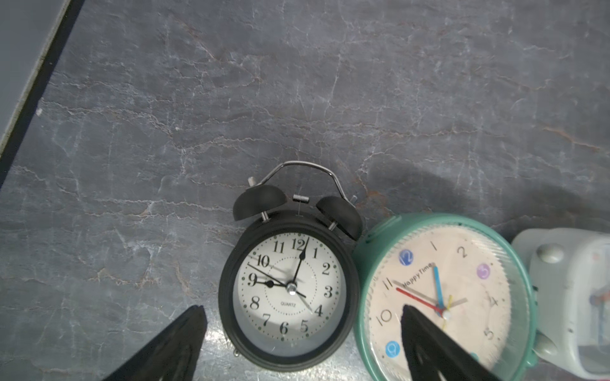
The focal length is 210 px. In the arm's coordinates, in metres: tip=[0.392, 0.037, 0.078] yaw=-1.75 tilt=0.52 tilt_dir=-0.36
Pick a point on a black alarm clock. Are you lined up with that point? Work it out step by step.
Black alarm clock: pixel (291, 287)
Spot straight below the gripper: (297, 283)
Error right in the image ≈ -0.005 m
Error up in the image ≈ -0.003 m
Image right, in the arm's axes = (cos(yaw), sin(yaw)) = (cos(-1.75), sin(-1.75)) = (-0.178, -0.984)
Image up, in the arm's axes = (-sin(yaw), cos(yaw)) = (0.984, -0.178)
Move = error right · image right + error up · image up = -0.005 · (-0.178, -0.984) + (-0.003) · (0.984, -0.178) = (-0.002, 0.005) m
Goal = tip + move = (0.392, 0.037) + (-0.002, 0.005) = (0.390, 0.042) m
Distance to move = √((-0.002)² + 0.005²) = 0.005 m
Lined up (within 0.02 m)? 0.005 < 0.02, so yes
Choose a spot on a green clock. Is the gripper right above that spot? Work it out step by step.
Green clock: pixel (461, 280)
Spot straight below the gripper: (297, 283)
Error right in the image ≈ 0.115 m
Error up in the image ≈ -0.006 m
Image right, in the arm's axes = (cos(yaw), sin(yaw)) = (cos(-1.75), sin(-1.75)) = (-0.178, -0.984)
Image up, in the arm's axes = (-sin(yaw), cos(yaw)) = (0.984, -0.178)
Move = error right · image right + error up · image up = 0.115 · (-0.178, -0.984) + (-0.006) · (0.984, -0.178) = (-0.026, -0.112) m
Goal = tip + move = (0.392, 0.037) + (-0.026, -0.112) = (0.366, -0.075) m
Distance to move = √((-0.026)² + (-0.112)²) = 0.115 m
Lined up (within 0.02 m)? 0.115 ≥ 0.02, so no
